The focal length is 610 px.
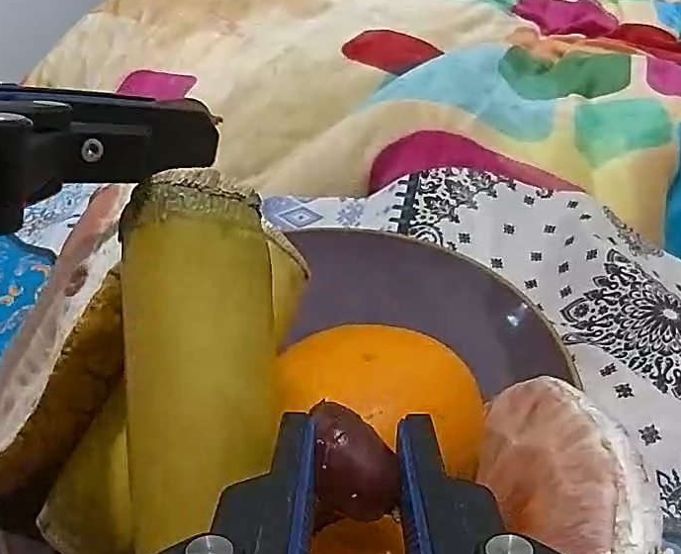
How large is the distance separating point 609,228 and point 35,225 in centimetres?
40.2

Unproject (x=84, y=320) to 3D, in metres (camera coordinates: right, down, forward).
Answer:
(-0.066, 0.011, 0.149)

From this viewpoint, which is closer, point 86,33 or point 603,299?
point 603,299

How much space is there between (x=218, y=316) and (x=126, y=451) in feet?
0.162

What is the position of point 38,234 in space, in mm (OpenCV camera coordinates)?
(-224, -32, 414)

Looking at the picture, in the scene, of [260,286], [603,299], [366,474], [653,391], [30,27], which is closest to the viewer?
[366,474]

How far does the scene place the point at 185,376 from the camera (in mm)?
124

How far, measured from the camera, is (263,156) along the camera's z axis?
0.462m

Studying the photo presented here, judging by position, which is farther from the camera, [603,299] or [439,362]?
[603,299]

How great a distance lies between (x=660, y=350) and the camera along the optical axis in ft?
0.711

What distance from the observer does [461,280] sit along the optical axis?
23.1 cm

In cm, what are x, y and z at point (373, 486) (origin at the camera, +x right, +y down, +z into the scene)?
(0.6, 3.8, 10.7)

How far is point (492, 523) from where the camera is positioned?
0.083m

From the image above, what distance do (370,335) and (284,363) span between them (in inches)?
0.95

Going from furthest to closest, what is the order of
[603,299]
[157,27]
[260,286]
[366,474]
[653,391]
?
[157,27]
[603,299]
[653,391]
[260,286]
[366,474]

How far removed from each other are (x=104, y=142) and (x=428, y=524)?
95 millimetres

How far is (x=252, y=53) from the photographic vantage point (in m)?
0.551

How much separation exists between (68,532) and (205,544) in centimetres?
8.5

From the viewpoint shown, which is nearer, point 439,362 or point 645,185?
point 439,362

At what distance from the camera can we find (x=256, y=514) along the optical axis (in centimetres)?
8.8

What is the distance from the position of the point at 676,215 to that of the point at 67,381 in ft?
1.246

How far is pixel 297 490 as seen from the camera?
9.5 centimetres

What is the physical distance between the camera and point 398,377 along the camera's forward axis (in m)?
0.149
